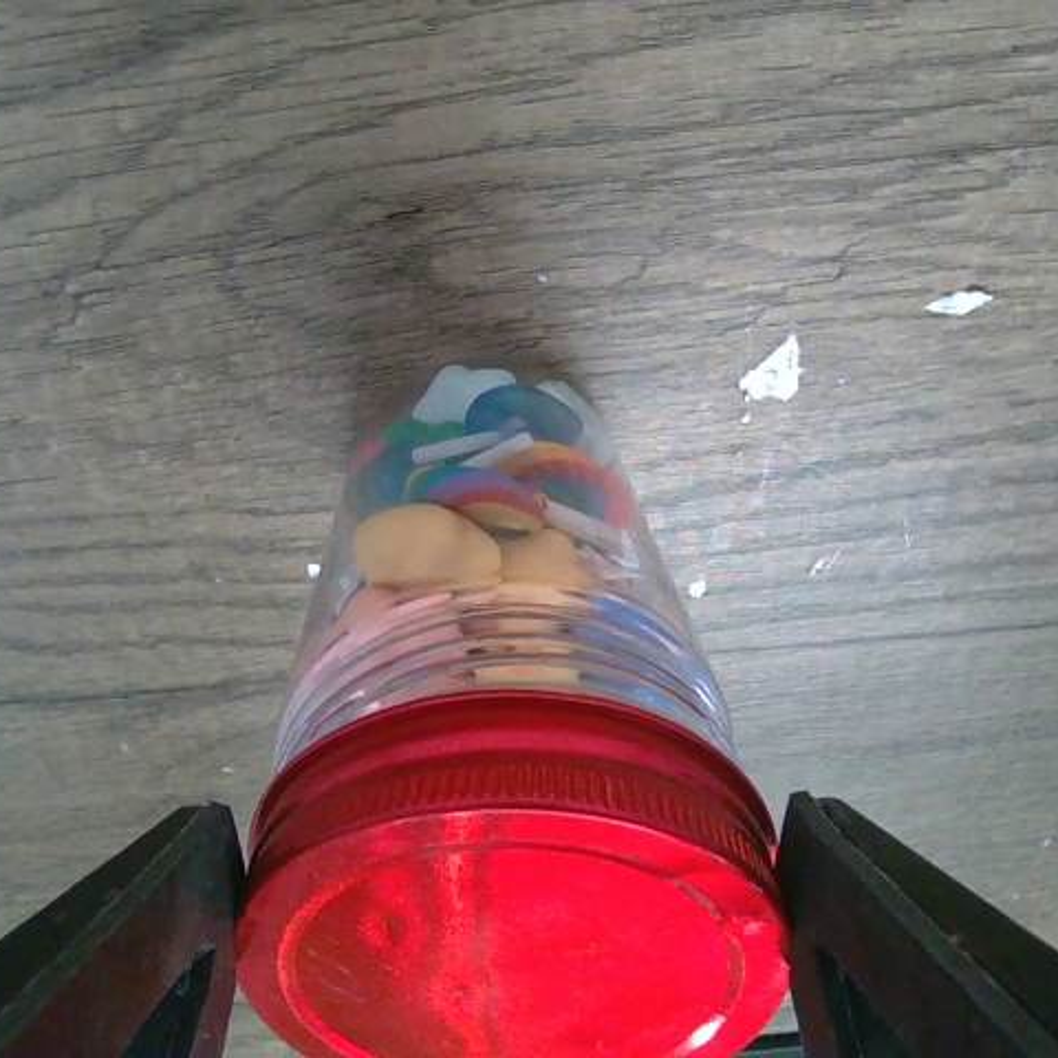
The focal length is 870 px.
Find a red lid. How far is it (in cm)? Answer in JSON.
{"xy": [494, 871], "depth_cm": 8.2}
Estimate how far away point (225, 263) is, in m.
0.186
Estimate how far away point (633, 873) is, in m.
0.082
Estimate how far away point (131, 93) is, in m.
0.170
